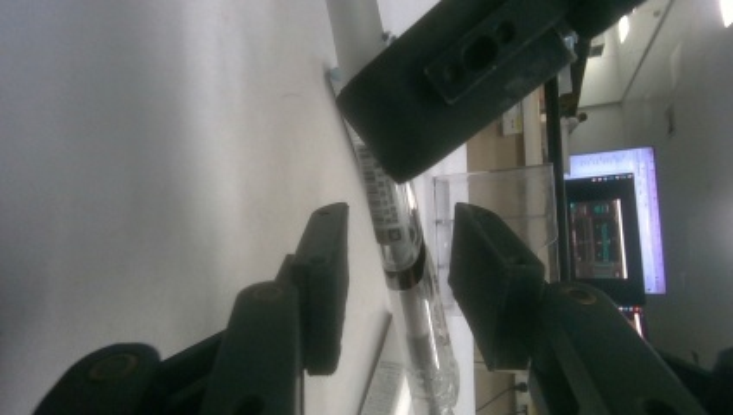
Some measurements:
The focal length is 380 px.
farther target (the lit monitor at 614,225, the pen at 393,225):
lit monitor
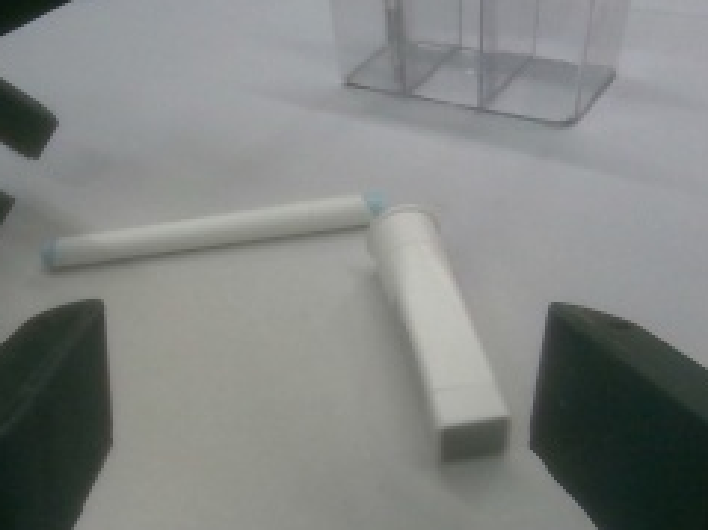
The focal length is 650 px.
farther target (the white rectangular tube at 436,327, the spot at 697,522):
white rectangular tube at 436,327
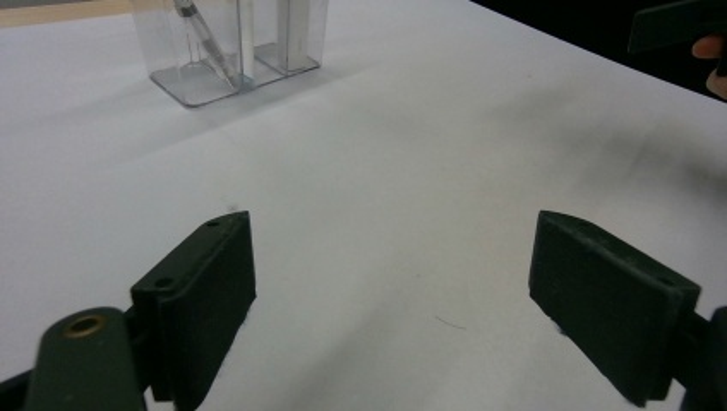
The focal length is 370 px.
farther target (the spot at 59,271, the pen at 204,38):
pen at 204,38
